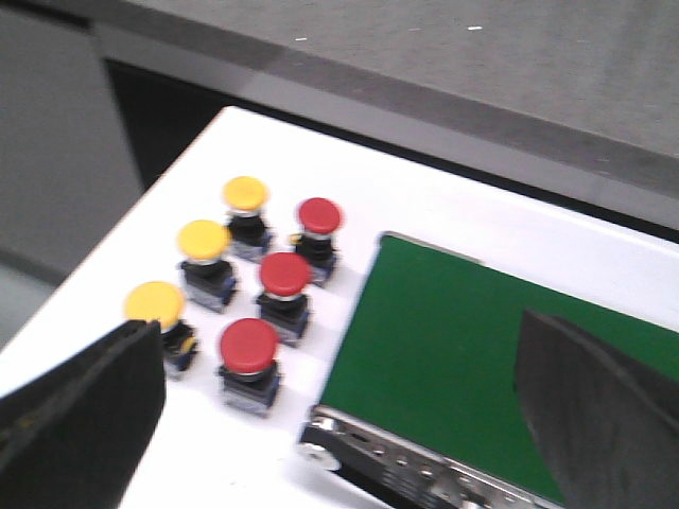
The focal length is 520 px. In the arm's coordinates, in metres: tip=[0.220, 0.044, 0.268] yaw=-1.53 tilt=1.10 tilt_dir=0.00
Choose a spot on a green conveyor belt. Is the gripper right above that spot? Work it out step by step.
Green conveyor belt: at (422, 370)
Where the gripper would land: below the picture
Error right in the picture ≈ 0.076 m
Error up in the picture ≈ 0.108 m
Picture right, in the arm's axes = (cos(yaw), sin(yaw)) = (cos(-1.53), sin(-1.53)) = (0.041, -0.999)
Picture up, in the arm's axes = (-sin(yaw), cos(yaw)) = (0.999, 0.041)
Move = error right × picture right + error up × picture up = 0.076 × (0.041, -0.999) + 0.108 × (0.999, 0.041) = (0.111, -0.071) m
Target = tip + move = (0.220, 0.044) + (0.111, -0.071) = (0.331, -0.027) m
Length of the move = √(0.111² + (-0.071)²) = 0.132 m
Lined up (within 0.02 m)? 0.132 ≥ 0.02, so no
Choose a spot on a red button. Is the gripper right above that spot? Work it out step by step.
Red button: at (248, 344)
Where the gripper would land: below the picture
Error right in the picture ≈ -0.036 m
Error up in the picture ≈ 0.117 m
Picture right, in the arm's axes = (cos(yaw), sin(yaw)) = (cos(-1.53), sin(-1.53)) = (0.041, -0.999)
Picture up, in the arm's axes = (-sin(yaw), cos(yaw)) = (0.999, 0.041)
Move = error right × picture right + error up × picture up = -0.036 × (0.041, -0.999) + 0.117 × (0.999, 0.041) = (0.115, 0.041) m
Target = tip + move = (0.220, 0.044) + (0.115, 0.041) = (0.335, 0.085) m
Length of the move = √(0.115² + 0.041²) = 0.122 m
Lined up (within 0.02 m)? 0.122 ≥ 0.02, so no
